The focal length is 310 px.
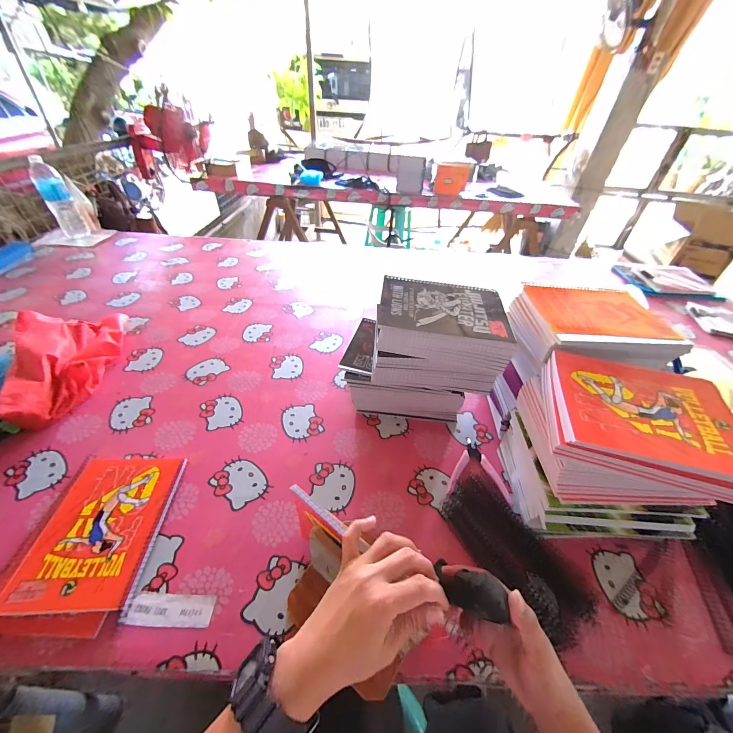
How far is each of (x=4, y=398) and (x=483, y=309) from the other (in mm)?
787

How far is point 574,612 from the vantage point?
0.395m

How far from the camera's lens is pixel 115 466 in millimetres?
495

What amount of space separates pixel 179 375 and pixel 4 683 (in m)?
0.600

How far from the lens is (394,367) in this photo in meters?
0.500

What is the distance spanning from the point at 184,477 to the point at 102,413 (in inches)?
9.28

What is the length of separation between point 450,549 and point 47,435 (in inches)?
27.22

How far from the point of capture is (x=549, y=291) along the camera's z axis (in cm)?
54.3

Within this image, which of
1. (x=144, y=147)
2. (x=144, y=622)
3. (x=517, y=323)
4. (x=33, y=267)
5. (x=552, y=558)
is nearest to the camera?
(x=144, y=622)

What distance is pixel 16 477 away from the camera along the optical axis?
0.484 meters

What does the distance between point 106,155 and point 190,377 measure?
1.410 m

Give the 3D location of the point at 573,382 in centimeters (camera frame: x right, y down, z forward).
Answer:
(26.6, 2.0, 39.8)

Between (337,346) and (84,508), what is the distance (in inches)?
20.74

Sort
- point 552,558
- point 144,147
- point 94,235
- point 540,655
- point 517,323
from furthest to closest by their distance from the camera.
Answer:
point 144,147, point 94,235, point 517,323, point 552,558, point 540,655

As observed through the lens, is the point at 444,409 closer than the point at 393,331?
No

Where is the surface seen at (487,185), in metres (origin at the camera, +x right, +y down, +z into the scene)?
(0.831, -1.249, 2.138)

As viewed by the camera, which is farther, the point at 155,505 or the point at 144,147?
the point at 144,147

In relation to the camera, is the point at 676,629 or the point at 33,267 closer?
the point at 676,629

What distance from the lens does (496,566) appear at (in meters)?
0.423

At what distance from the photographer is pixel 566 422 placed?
1.184ft

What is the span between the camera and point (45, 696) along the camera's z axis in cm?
62.7

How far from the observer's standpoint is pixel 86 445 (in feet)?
1.752

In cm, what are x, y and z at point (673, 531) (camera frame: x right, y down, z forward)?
(41.0, 22.0, 41.4)
